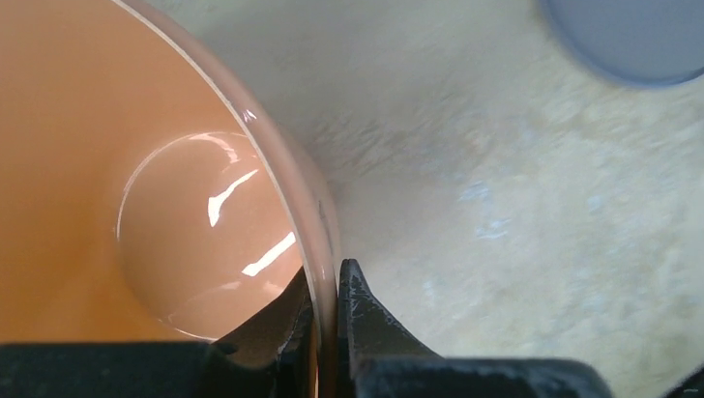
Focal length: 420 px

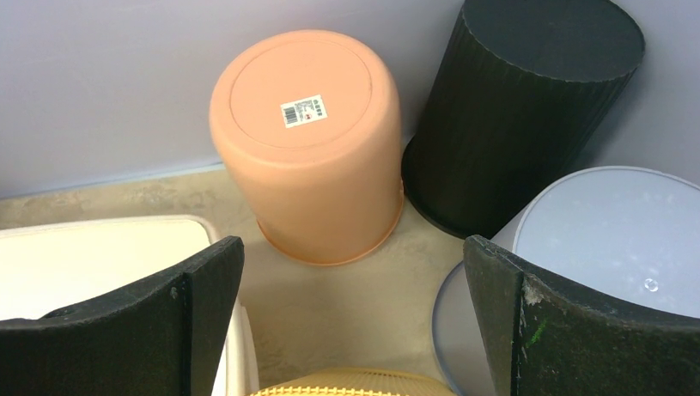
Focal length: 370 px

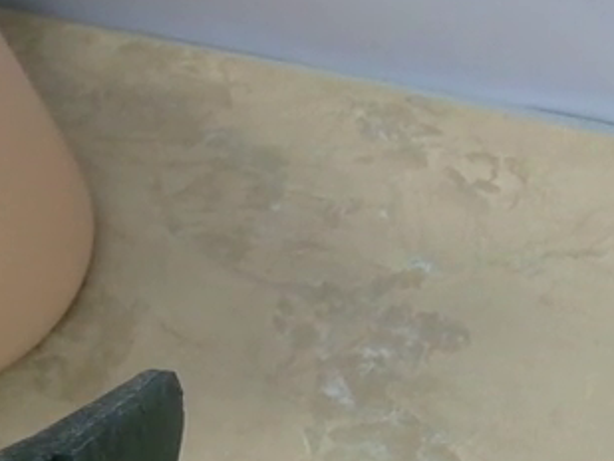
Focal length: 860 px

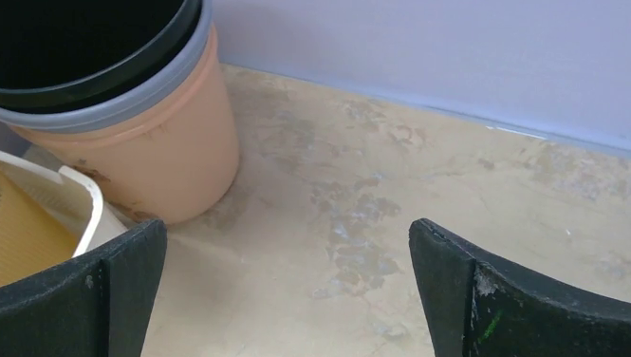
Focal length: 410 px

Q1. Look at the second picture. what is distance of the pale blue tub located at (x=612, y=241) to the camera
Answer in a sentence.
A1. The range from the camera to the pale blue tub located at (x=612, y=241) is 267 mm.

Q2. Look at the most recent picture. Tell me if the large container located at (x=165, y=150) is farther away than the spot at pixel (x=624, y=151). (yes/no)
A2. no

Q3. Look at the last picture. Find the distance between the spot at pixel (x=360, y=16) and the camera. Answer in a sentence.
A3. The spot at pixel (x=360, y=16) appears at a camera distance of 584 mm.

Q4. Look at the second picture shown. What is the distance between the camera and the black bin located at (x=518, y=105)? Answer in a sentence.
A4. The black bin located at (x=518, y=105) sits 359 mm from the camera.

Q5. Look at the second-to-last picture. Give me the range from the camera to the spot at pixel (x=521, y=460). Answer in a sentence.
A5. From where the picture was taken, the spot at pixel (x=521, y=460) is about 486 mm away.

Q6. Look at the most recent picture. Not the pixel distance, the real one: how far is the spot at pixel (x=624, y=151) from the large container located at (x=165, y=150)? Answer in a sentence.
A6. The real-world distance between the spot at pixel (x=624, y=151) and the large container located at (x=165, y=150) is approximately 633 mm.

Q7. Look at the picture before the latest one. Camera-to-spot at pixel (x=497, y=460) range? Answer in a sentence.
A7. Relative to the camera, the spot at pixel (x=497, y=460) sits at a depth of 488 mm.

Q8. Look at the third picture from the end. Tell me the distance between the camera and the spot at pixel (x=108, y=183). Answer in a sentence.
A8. From where the picture was taken, the spot at pixel (x=108, y=183) is about 652 mm away.

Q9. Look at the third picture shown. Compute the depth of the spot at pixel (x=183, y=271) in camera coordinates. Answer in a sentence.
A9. The estimated depth of the spot at pixel (x=183, y=271) from the camera is 591 mm.

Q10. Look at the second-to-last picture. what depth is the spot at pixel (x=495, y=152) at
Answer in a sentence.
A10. The camera's distance to the spot at pixel (x=495, y=152) comes out to 608 mm.

